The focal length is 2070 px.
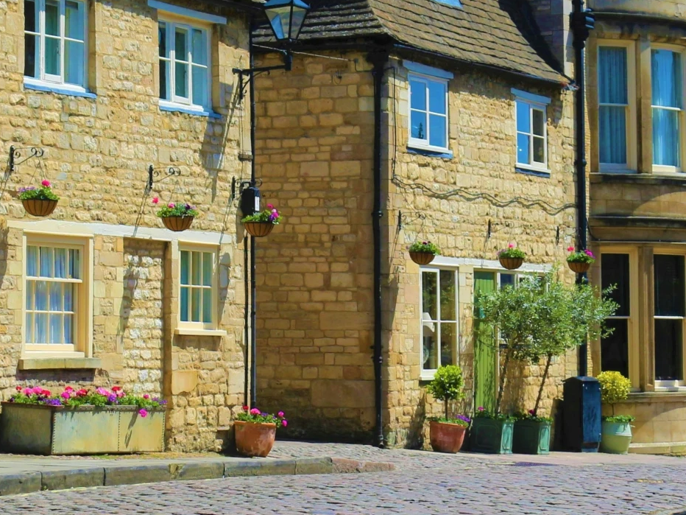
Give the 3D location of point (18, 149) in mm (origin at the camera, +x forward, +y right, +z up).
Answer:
(21314, -3375, 1122)

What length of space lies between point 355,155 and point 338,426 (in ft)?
11.8

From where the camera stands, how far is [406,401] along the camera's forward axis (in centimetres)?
2803

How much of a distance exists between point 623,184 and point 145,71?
11783 mm

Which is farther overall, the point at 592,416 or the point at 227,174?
the point at 592,416

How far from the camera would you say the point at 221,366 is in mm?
25004

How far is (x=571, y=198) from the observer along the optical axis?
107ft

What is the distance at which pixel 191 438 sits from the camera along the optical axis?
79.8 ft

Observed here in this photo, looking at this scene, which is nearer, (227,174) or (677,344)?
(227,174)

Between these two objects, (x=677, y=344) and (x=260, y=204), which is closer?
(x=260, y=204)

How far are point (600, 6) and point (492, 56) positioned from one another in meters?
3.93

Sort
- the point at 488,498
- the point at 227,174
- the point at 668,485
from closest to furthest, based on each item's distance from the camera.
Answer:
1. the point at 488,498
2. the point at 668,485
3. the point at 227,174

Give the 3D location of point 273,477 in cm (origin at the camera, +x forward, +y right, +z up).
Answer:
(1986, -67, -211)

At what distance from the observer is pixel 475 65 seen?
97.4ft

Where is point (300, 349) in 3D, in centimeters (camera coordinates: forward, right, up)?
(2789, -57, -124)

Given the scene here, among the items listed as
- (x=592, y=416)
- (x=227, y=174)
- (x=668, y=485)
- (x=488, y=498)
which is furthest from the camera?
(x=592, y=416)

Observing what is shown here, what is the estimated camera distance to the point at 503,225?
30753 mm

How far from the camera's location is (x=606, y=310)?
30743 millimetres

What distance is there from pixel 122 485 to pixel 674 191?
17.8 m

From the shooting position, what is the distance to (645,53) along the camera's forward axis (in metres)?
33.6

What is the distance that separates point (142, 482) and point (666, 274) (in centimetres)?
1730

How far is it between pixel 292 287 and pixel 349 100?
2.64 metres

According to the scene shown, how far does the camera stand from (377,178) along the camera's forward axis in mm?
27521
